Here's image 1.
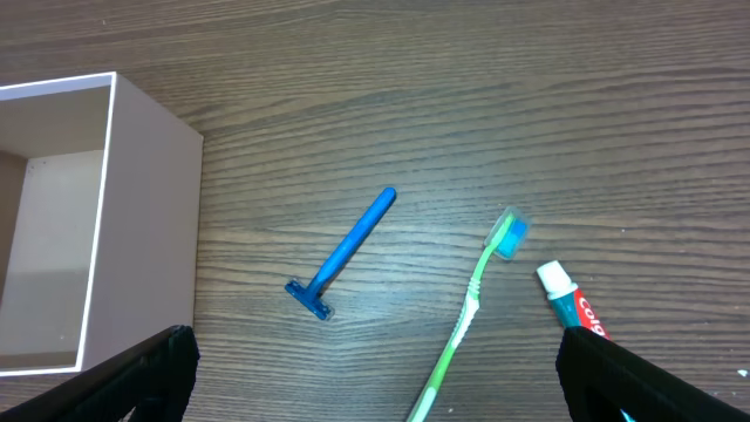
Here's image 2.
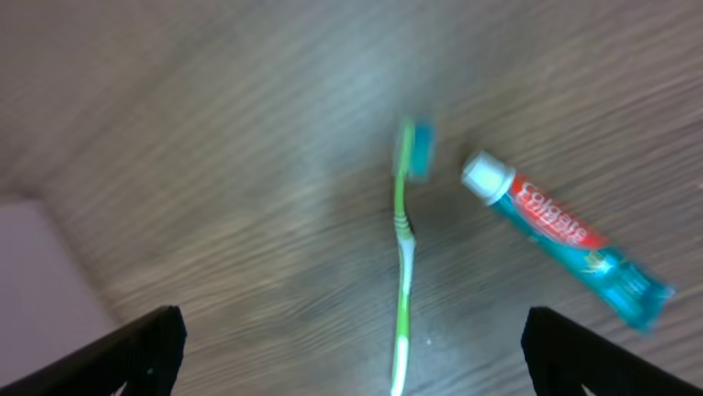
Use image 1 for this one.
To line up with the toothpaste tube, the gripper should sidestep right.
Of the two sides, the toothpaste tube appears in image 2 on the right.
